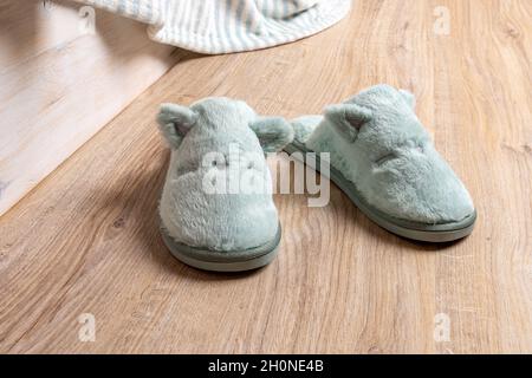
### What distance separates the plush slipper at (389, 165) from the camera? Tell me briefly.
The plush slipper at (389, 165) has a depth from the camera of 95.4 cm.

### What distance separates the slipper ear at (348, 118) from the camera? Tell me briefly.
The slipper ear at (348, 118) has a depth from the camera of 97.8 cm.

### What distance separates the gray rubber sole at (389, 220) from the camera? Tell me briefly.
The gray rubber sole at (389, 220) has a depth from the camera of 95.6 cm.

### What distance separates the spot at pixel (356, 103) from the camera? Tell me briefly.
The spot at pixel (356, 103) has a depth from the camera of 98.8 cm.

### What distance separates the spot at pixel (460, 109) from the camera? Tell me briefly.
The spot at pixel (460, 109) has a depth from the camera of 118.5 cm.

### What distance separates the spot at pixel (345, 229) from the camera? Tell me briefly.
The spot at pixel (345, 229) has a depth from the camera of 97.4 cm.

